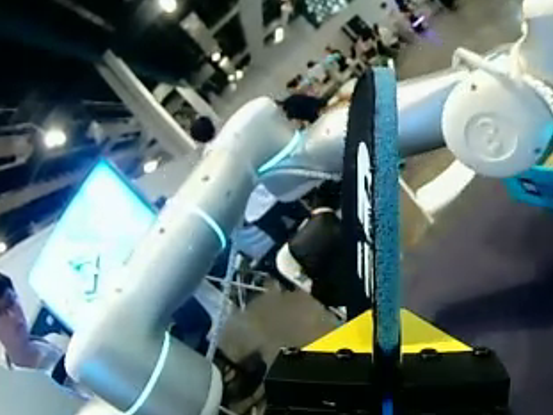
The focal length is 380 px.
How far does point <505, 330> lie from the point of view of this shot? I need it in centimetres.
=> 56.1 centimetres
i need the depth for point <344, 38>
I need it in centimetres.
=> 717.2 centimetres
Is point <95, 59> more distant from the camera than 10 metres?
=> no
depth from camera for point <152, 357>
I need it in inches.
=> 14.8 inches
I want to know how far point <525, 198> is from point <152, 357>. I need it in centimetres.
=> 79.6 centimetres
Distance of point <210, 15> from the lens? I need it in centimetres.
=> 721.0 centimetres
